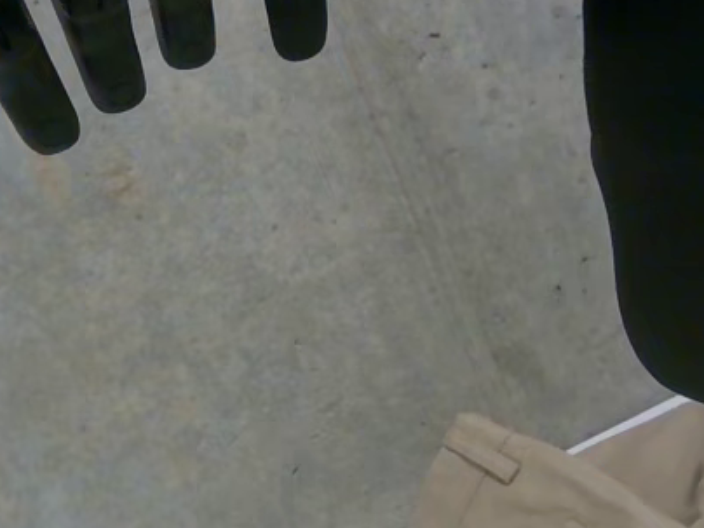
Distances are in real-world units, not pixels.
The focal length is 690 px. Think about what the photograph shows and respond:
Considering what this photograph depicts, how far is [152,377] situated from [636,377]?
1.578 feet

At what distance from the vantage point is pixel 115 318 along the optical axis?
23.83 inches

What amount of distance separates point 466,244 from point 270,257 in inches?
7.44

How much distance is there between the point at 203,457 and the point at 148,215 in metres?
0.229

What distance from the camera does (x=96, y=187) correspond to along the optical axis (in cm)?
60.1

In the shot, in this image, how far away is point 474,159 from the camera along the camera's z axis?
0.671 metres

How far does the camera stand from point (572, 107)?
0.691 metres

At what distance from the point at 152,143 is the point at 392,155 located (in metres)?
0.223

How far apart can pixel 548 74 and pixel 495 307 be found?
0.766 ft

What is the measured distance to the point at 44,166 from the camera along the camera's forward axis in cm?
59.2

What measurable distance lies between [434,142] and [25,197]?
379 millimetres

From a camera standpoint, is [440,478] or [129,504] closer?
[440,478]

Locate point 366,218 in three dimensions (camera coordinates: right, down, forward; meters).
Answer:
(0.013, -0.042, 0.650)

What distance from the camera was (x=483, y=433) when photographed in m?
0.446

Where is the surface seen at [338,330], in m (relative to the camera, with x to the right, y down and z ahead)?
(-0.013, 0.063, 0.646)

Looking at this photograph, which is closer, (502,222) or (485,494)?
(485,494)

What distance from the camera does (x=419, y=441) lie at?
26.08 inches

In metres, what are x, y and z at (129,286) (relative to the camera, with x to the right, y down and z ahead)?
(-0.201, 0.021, 0.608)

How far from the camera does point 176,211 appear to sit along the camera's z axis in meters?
0.615

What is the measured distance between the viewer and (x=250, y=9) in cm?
62.7

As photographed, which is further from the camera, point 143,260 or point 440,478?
point 143,260
